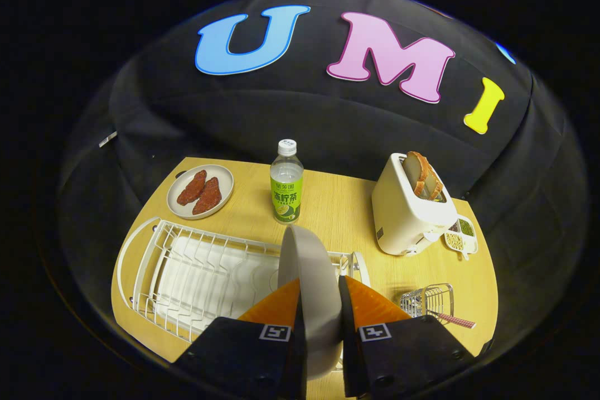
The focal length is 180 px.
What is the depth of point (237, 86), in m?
0.353
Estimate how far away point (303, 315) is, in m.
0.084
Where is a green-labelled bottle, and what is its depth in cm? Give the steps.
Location: (286, 182)
Endpoints: (270, 181), (302, 181)
Size in the image = 302 - 270 = 32 px
True size ≈ 5.9 cm
Depth = focal length × true size / size in the image = 180 × 5.9 / 32 = 33.2 cm
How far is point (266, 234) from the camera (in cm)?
38.8
